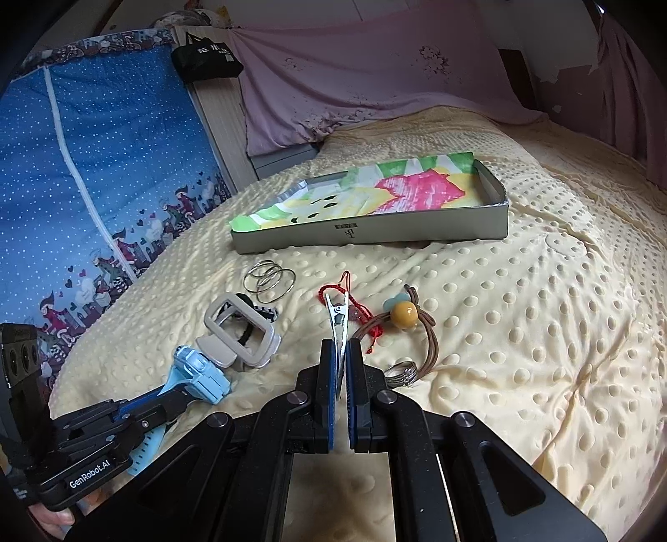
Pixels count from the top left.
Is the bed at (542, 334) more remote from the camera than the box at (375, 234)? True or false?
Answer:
False
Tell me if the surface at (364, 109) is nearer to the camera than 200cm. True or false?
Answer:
True
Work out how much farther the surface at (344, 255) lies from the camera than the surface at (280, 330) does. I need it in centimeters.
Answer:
5.9
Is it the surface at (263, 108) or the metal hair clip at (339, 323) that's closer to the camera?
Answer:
metal hair clip at (339, 323)
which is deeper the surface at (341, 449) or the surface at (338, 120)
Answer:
surface at (338, 120)
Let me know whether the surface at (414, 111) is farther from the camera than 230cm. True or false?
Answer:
False
